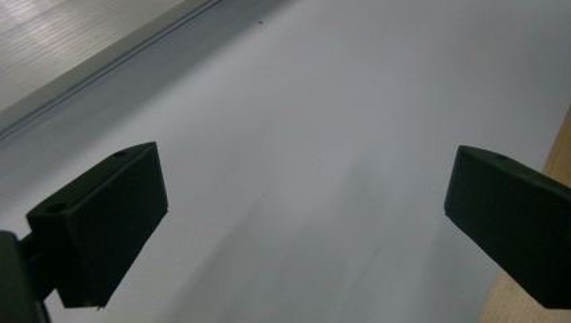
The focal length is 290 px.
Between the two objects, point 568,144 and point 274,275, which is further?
point 568,144

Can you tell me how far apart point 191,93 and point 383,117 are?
0.114 meters

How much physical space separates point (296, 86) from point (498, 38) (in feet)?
0.495

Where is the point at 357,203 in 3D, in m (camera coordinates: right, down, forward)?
(0.035, 0.020, 0.139)

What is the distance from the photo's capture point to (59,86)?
16.8 cm

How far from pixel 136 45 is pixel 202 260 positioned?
15.0cm

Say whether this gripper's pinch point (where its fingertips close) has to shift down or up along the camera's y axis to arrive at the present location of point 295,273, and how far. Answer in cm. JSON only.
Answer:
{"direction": "down", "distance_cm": 4.1}

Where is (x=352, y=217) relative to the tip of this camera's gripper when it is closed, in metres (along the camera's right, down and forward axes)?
(0.021, 0.020, 0.023)

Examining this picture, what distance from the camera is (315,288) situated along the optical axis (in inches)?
4.67

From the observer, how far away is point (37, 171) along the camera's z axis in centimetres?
14.9

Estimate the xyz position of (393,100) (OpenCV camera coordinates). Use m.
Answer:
(0.065, -0.036, 0.173)

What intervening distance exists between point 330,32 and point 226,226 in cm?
15.3

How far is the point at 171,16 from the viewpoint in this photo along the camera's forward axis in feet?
0.658

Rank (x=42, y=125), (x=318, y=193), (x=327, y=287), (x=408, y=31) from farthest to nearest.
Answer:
(x=408, y=31) → (x=42, y=125) → (x=318, y=193) → (x=327, y=287)

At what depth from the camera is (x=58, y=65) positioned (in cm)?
17.0

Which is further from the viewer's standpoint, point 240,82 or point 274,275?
point 240,82

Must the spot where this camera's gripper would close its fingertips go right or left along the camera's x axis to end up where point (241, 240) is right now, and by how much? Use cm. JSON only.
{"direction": "left", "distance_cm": 2.9}

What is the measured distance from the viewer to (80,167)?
0.491ft

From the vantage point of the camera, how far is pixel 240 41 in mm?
202

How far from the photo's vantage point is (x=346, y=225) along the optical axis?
0.437 feet

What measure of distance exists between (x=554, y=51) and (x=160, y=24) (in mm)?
267

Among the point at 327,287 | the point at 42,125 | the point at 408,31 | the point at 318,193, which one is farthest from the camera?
the point at 408,31

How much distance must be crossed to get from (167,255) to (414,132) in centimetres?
13.9

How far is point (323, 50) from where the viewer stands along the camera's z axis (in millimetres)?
196

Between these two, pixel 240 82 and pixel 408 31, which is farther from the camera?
pixel 408 31

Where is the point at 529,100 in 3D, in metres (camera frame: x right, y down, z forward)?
(0.148, -0.036, 0.173)

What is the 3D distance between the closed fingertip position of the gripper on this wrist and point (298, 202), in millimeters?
30
